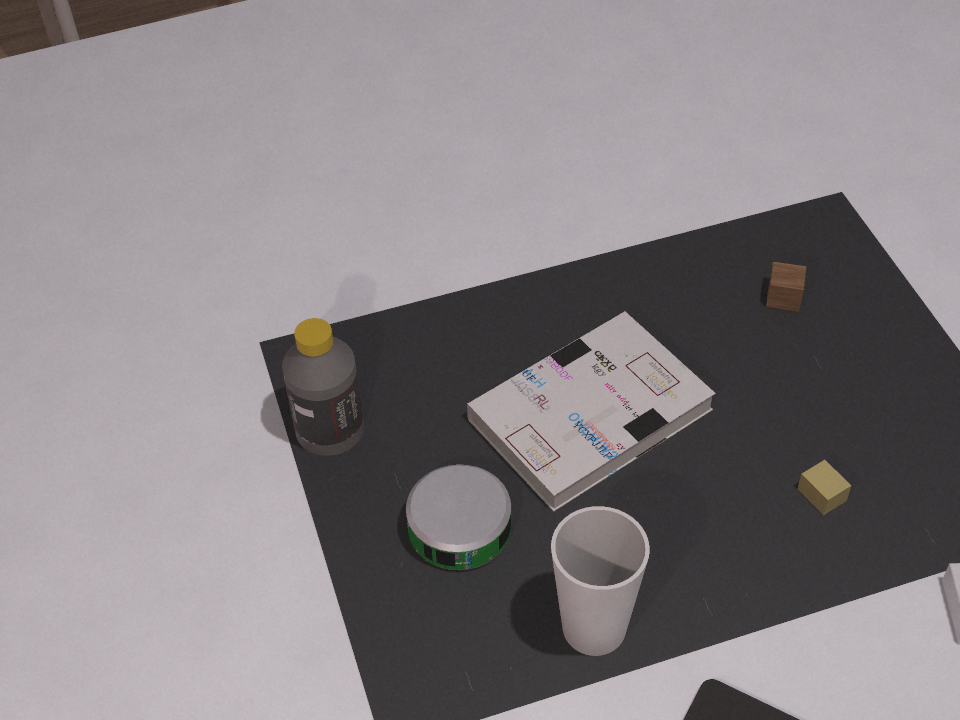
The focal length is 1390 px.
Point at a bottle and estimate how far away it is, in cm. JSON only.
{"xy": [323, 390], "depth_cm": 113.0}
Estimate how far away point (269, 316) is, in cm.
130.5
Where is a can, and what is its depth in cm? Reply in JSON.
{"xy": [459, 517], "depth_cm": 111.0}
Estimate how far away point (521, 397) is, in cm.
120.3
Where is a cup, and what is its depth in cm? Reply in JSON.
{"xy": [598, 561], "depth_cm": 105.8}
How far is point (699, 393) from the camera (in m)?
1.201
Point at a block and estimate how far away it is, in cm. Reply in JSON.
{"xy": [824, 487], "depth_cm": 113.6}
